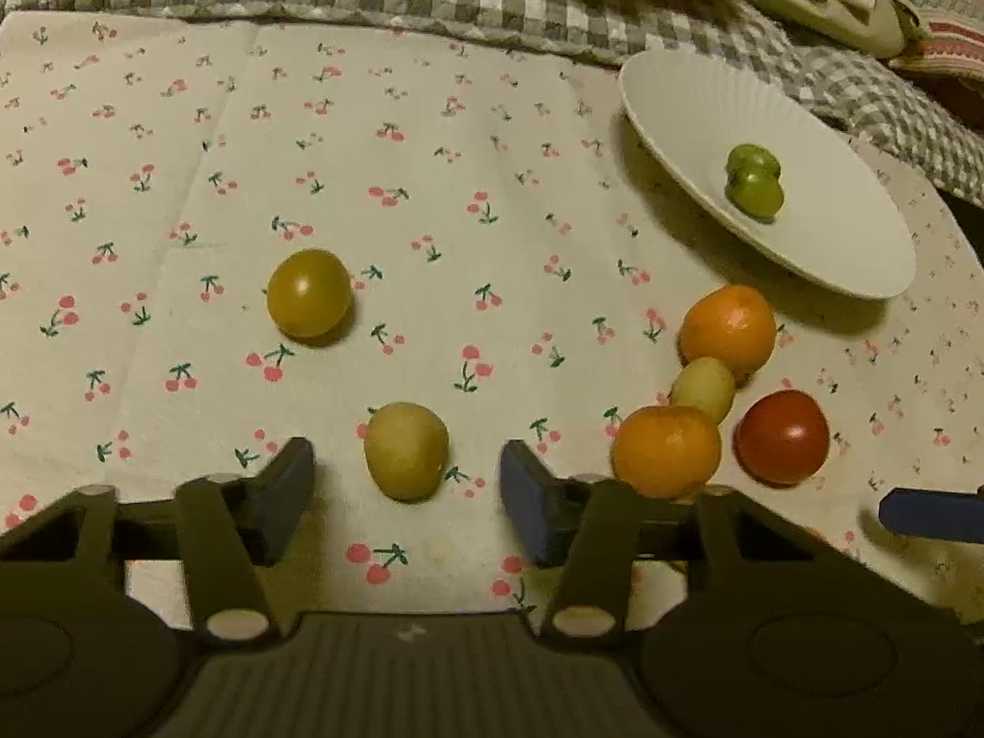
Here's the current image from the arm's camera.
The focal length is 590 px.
Does a 0.04m opening suffice to grasp the small yellow-green plum across its width? (Y/N)
Y
depth of the small yellow-green plum
No need to be exact.
0.16m
